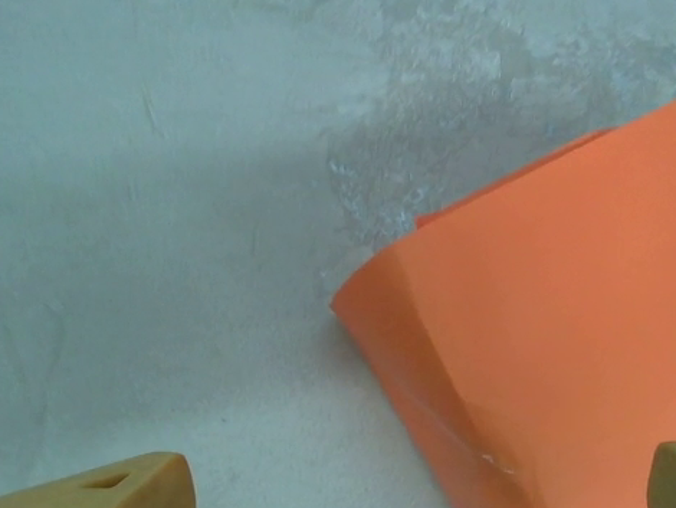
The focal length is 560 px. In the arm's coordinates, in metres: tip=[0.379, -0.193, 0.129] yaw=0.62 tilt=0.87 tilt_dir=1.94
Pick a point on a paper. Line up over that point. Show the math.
Paper: at (636, 295)
Going straight down, the gripper lands at: (322, 478)
Offset right in the picture ≈ 0.078 m
Offset up in the picture ≈ 0.050 m
Picture right, in the arm's axes = (cos(yaw), sin(yaw)) = (cos(0.62), sin(0.62)) = (0.814, 0.581)
Picture up, in the arm's axes = (-sin(yaw), cos(yaw)) = (-0.581, 0.814)
Move = offset right * picture right + offset up * picture up = 0.078 * (0.814, 0.581) + 0.050 * (-0.581, 0.814) = (0.034, 0.086) m
Target = tip + move = (0.379, -0.193) + (0.034, 0.086) = (0.413, -0.107) m
Length of the move = sqrt(0.034^2 + 0.086^2) = 0.092 m
Lined up before the move (within 0.02 m)? 0.092 >= 0.02, so no
